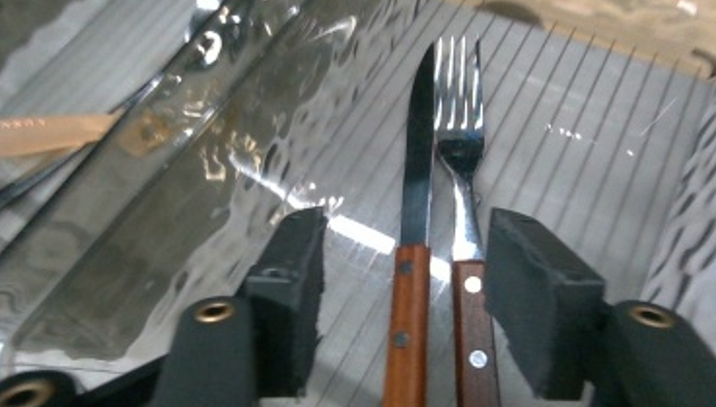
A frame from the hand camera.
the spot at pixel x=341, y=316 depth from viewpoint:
7 in
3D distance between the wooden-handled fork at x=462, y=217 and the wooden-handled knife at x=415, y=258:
1 in
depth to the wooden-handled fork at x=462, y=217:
7 in
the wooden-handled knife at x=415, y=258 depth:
7 in
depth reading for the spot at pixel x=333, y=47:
7 in
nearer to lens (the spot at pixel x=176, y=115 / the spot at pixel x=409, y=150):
the spot at pixel x=176, y=115
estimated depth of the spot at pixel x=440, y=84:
8 in
